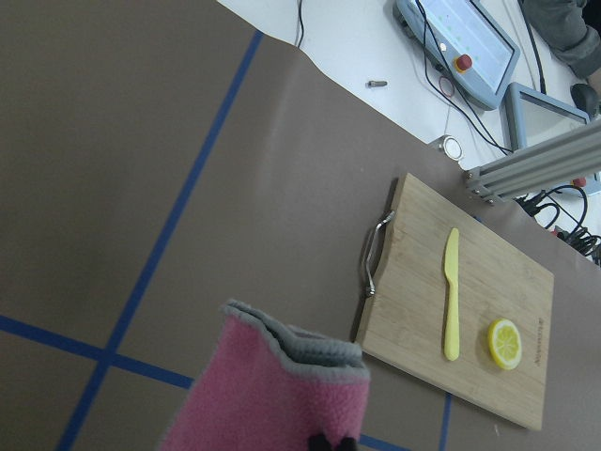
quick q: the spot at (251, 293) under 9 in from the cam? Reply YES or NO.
NO

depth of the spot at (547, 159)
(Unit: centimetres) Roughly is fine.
55 cm

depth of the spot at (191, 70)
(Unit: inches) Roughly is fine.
18 in

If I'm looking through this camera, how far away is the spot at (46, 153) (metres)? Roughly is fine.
0.38 m

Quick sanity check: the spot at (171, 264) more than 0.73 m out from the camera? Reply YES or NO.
NO

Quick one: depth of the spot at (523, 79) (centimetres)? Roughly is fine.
101 cm

